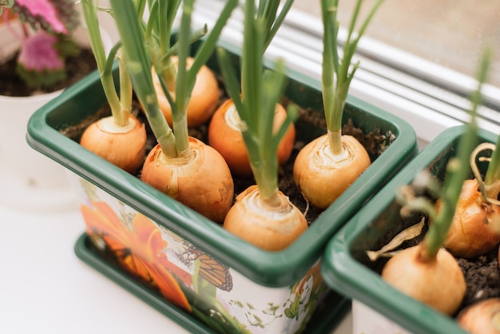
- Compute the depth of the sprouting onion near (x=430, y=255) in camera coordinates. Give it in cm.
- It's about 66.9 cm away.
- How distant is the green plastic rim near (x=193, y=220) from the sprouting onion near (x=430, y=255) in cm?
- Just about 18.6 cm.
